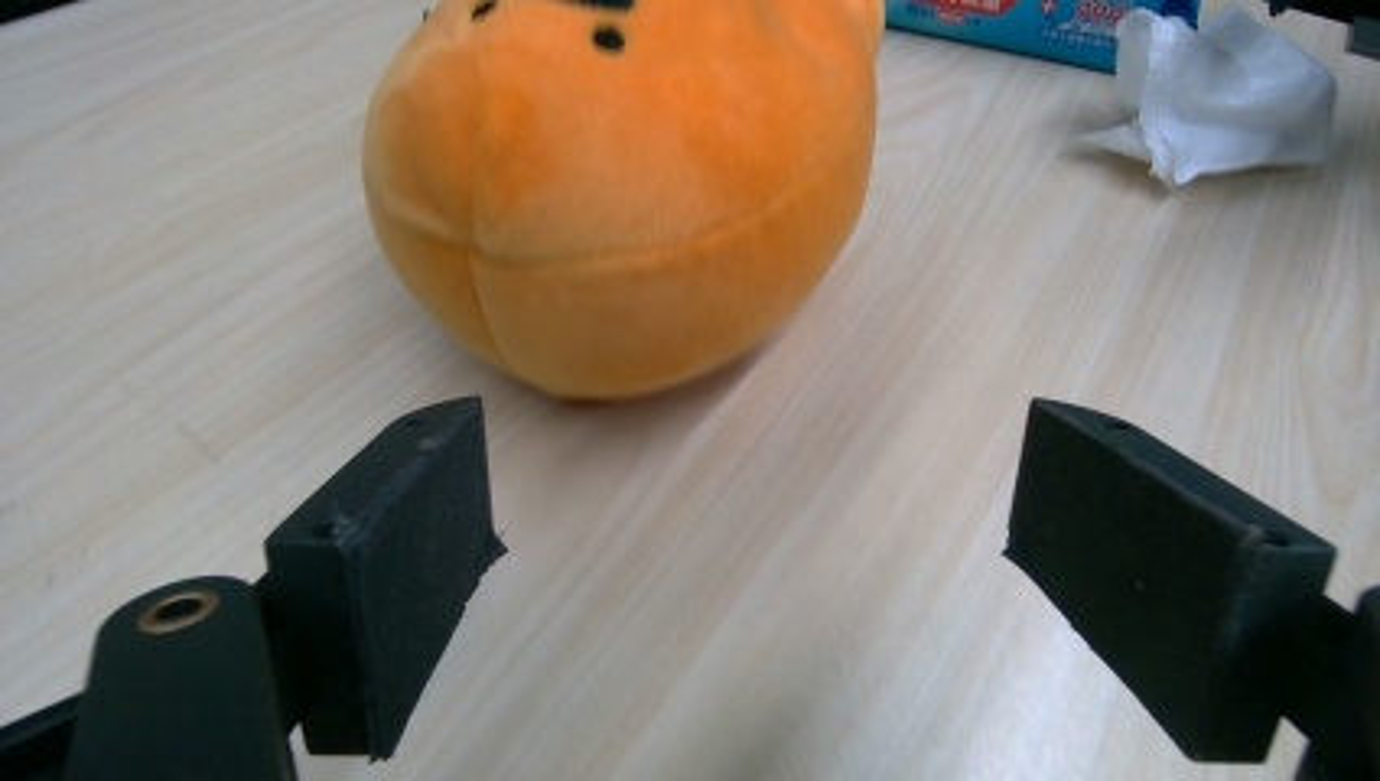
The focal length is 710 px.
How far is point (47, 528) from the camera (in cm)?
17.2
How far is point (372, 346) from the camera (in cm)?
21.3
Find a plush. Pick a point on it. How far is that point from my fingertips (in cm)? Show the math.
Where the fingertips would meet: pixel (749, 437), depth ~ 11.4 cm
Plush: pixel (629, 180), depth ~ 14.0 cm
Ahead = object depth - fingertip depth = 14.0 - 11.4 = 2.6 cm
Right of the fingertips ~ -2.1 cm
Down from the fingertips ~ -4.9 cm
Straight-line distance = sqrt(ahead**2 + right**2 + down**2) = sqrt(2.6**2 + (-2.1)**2 + (-4.9)**2) = 5.9 cm
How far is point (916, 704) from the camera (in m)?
0.157
